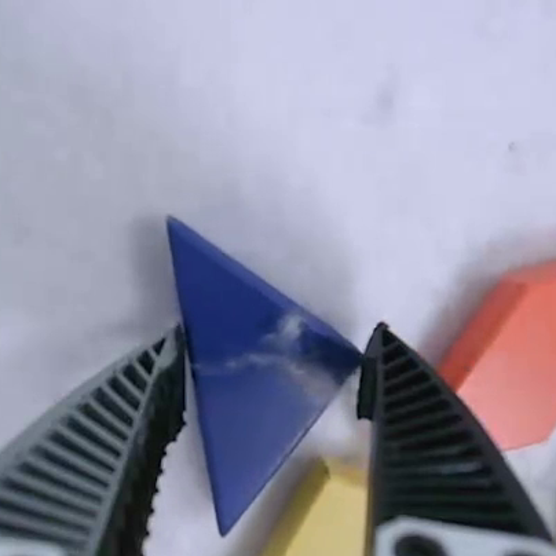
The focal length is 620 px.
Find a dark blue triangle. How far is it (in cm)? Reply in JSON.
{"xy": [236, 308], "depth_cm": 11.5}
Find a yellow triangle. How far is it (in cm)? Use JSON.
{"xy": [332, 520], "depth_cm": 12.6}
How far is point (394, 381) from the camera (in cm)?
10.4
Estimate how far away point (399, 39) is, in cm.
11.9
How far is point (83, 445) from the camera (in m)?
0.091
